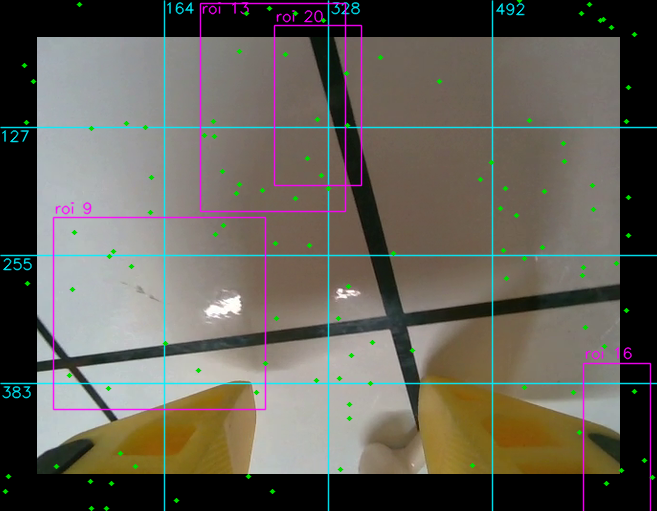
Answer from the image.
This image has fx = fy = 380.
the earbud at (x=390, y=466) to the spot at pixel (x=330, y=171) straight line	7.9 centimeters
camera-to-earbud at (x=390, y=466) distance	10.0 centimeters
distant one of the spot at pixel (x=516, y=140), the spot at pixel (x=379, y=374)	The spot at pixel (x=379, y=374)
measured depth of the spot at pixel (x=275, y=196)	7.6 centimeters
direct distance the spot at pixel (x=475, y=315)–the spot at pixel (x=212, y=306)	6.1 centimeters
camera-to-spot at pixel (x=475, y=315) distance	8.2 centimeters
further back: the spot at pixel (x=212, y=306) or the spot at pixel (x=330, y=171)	The spot at pixel (x=212, y=306)
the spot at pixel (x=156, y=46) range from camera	6.6 centimeters
